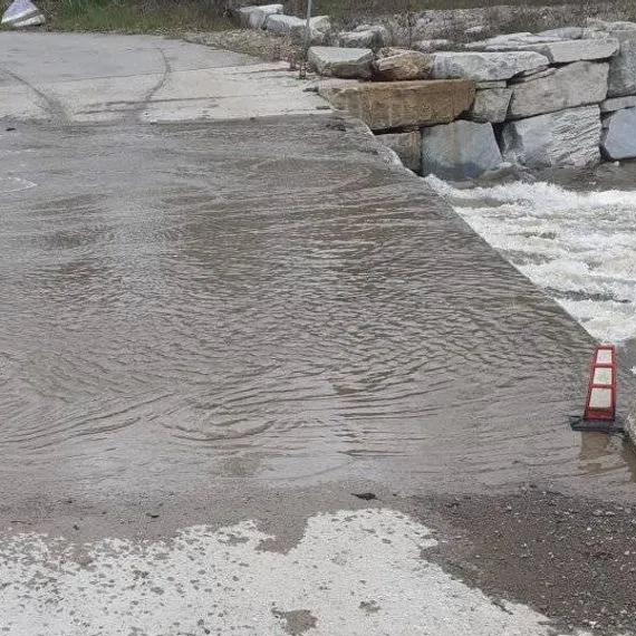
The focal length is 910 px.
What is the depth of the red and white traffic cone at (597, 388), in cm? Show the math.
Edges: (599, 344), (599, 432)
Actual span: about 37.8 cm
Apparent span = 432 - 344 = 88 px
Distance from the camera = focal length * actual span / apparent span = 910 * 37.8 / 88 = 390.9 cm
